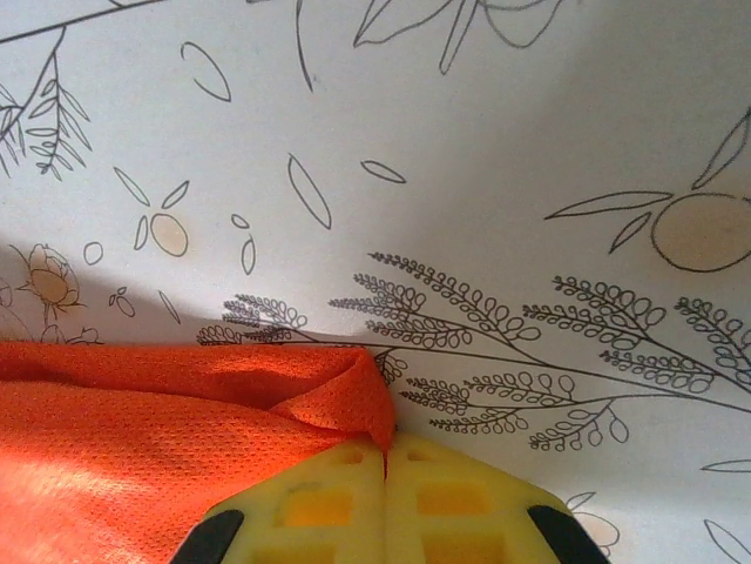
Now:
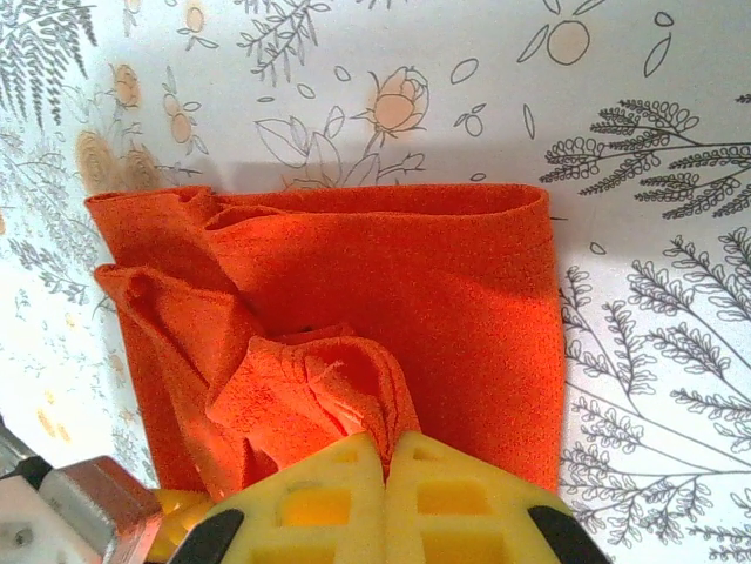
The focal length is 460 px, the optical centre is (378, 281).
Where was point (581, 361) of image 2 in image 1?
hidden
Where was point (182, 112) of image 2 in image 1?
out of view
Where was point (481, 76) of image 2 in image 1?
[110, 260]
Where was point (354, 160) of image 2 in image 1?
[40, 330]
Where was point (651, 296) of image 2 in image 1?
hidden
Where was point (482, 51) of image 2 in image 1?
[100, 234]
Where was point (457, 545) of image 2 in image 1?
on the gripper
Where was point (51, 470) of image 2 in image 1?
out of view
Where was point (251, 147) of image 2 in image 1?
out of view
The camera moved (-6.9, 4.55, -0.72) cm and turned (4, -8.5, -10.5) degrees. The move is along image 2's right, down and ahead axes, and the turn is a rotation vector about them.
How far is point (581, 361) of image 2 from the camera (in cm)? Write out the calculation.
Match in image 1: hidden, so can't triangulate
Depth: about 12.5 cm
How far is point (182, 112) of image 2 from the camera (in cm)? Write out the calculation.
Match in image 1: out of view, so can't triangulate
Depth: about 18.4 cm
